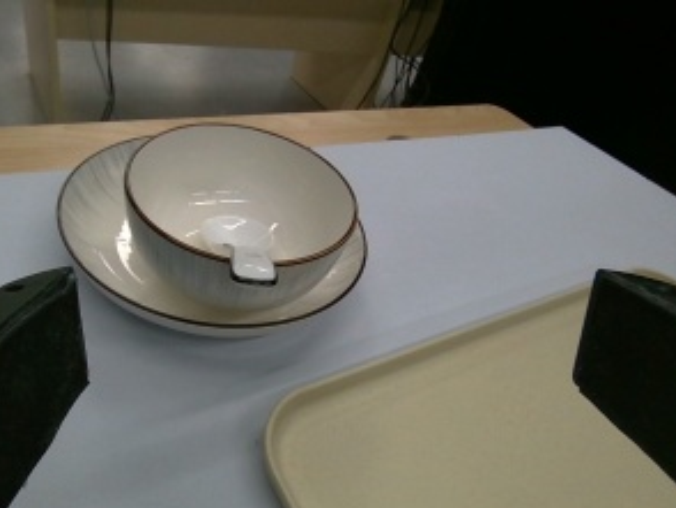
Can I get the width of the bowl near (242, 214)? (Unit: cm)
11 cm
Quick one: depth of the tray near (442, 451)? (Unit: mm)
244 mm
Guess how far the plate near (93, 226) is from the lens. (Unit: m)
0.29 m
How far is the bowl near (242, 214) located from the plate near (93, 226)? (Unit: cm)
9 cm
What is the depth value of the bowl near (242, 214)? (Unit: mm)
296 mm
